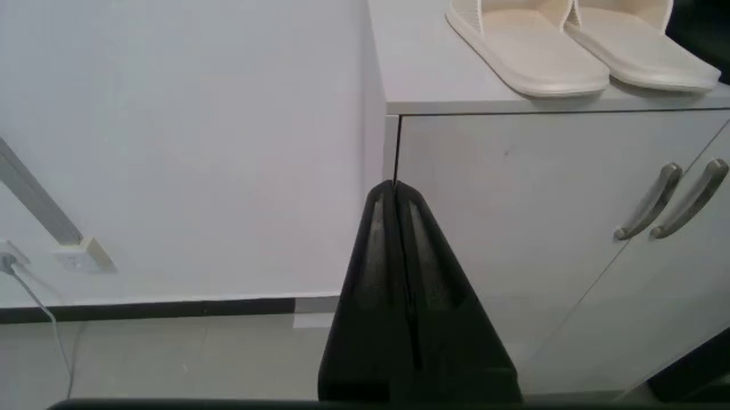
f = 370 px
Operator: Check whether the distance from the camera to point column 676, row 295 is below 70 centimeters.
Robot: Yes.
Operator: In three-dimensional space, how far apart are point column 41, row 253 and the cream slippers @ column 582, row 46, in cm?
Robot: 83 centimeters.
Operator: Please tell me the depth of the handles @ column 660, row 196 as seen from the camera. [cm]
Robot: 27 centimeters.
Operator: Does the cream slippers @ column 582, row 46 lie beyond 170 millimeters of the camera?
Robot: Yes.
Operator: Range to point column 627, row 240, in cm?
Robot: 33 centimeters.
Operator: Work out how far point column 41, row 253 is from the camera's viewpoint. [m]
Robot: 0.65 meters.
